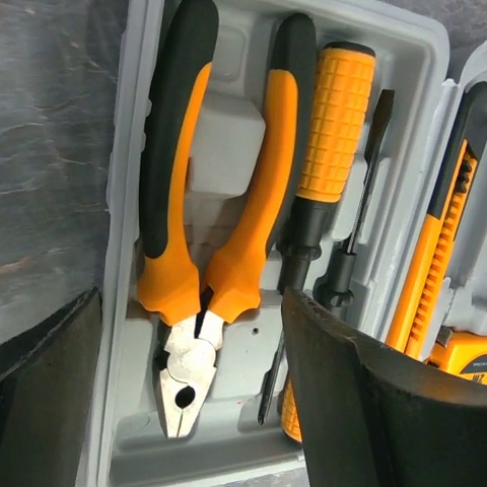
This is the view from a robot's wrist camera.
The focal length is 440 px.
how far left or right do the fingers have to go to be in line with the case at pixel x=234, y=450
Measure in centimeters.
Right: 1.8 cm
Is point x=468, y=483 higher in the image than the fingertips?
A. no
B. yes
A
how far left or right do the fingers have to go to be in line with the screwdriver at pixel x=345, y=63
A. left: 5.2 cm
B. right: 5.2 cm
B
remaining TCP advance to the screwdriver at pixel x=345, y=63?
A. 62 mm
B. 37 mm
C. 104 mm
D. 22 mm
A
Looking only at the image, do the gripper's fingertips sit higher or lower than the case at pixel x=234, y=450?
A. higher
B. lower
A
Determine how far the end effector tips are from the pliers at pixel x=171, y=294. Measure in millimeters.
8 mm
